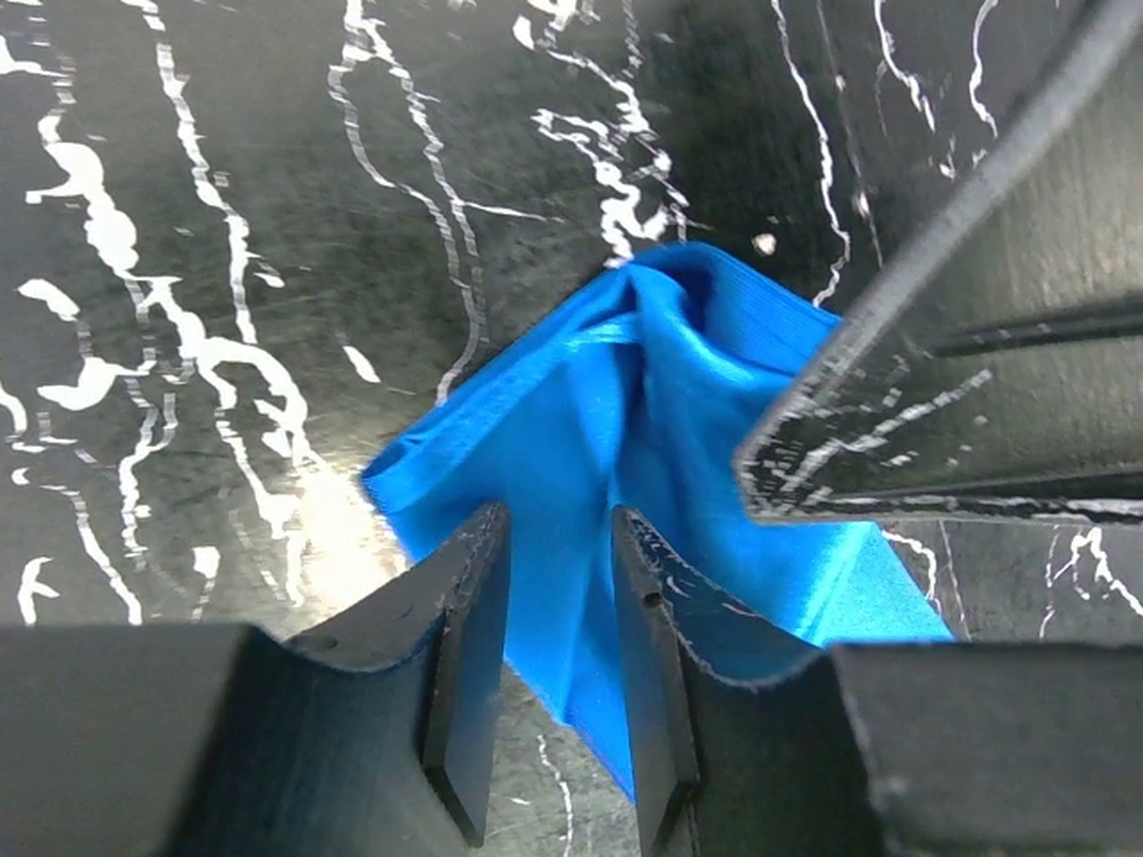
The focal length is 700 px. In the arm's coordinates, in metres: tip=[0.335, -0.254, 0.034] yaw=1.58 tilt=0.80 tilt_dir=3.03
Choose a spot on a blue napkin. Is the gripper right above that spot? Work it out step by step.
Blue napkin: at (625, 400)
Spot straight below the gripper: (555, 509)
Error right in the image ≈ 0.016 m
Error up in the image ≈ 0.027 m
Image right, in the arm's axes = (cos(yaw), sin(yaw)) = (cos(1.58), sin(1.58)) = (-0.009, 1.000)
Image up, in the arm's axes = (-sin(yaw), cos(yaw)) = (-1.000, -0.009)
Move = error right · image right + error up · image up = 0.016 · (-0.009, 1.000) + 0.027 · (-1.000, -0.009) = (-0.027, 0.016) m
Goal = tip + move = (0.335, -0.254) + (-0.027, 0.016) = (0.308, -0.238) m
Distance to move = √((-0.027)² + 0.016²) = 0.031 m
Lined up (within 0.02 m)? 0.031 ≥ 0.02, so no
